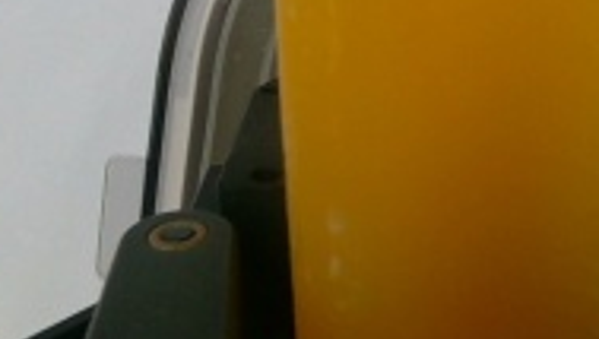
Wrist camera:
How far does the point at (375, 182) sit from the flat orange slab at (483, 163)?
1.1 cm

Estimate depth: the point at (324, 159).
Options: 19.7 cm | 33.5 cm | 11.6 cm | 6.9 cm
6.9 cm

Give me the range from the camera to the point at (549, 191).
Options: 4.4 cm | 2.9 cm | 6.6 cm
6.6 cm

